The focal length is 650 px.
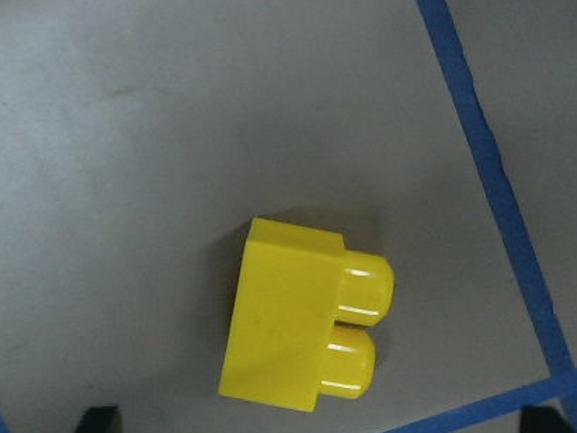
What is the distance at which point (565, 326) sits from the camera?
27.0 centimetres

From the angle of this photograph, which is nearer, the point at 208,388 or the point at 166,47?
the point at 166,47

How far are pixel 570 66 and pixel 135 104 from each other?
6.51 inches

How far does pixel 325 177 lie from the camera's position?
25.7 centimetres

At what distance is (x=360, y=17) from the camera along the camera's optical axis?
23.9 centimetres

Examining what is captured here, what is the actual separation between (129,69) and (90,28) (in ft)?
0.069

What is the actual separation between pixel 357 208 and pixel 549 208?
0.075 metres

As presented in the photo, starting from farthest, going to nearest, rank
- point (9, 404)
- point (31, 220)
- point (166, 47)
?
point (9, 404) > point (31, 220) > point (166, 47)

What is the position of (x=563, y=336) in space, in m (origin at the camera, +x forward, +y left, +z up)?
(0.271, -0.112, -0.049)

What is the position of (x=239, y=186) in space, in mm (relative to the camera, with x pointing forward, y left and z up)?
(259, 20, 12)

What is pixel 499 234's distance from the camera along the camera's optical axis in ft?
0.855

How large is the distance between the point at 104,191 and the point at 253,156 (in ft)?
0.205

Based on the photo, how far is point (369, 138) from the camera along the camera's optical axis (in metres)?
0.252

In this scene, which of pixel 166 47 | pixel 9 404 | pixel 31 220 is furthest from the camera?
pixel 9 404

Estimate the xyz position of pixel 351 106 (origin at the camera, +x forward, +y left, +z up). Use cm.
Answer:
(24.8, -2.4, 4.2)

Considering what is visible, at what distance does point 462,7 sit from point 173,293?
160 millimetres

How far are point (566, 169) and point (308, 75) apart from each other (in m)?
0.106

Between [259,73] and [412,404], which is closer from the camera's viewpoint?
[259,73]

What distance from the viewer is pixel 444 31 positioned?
240 millimetres

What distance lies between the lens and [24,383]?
11.29 inches

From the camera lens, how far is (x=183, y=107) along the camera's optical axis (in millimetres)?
251

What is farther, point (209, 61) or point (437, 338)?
point (437, 338)

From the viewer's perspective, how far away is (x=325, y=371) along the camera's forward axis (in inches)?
9.85
